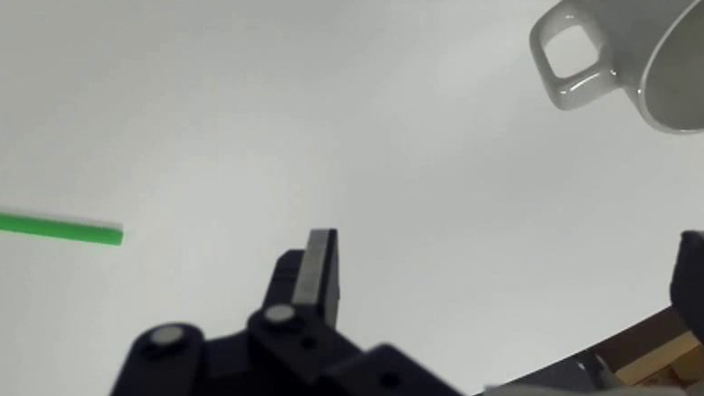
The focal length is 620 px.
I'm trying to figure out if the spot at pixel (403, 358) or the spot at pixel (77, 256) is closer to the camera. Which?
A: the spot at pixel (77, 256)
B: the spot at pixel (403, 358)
B
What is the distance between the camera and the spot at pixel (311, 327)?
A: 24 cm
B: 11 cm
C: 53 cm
B
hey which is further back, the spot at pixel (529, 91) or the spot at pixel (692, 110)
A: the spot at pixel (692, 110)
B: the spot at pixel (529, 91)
B
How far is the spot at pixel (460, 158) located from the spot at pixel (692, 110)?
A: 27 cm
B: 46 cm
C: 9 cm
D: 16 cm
D
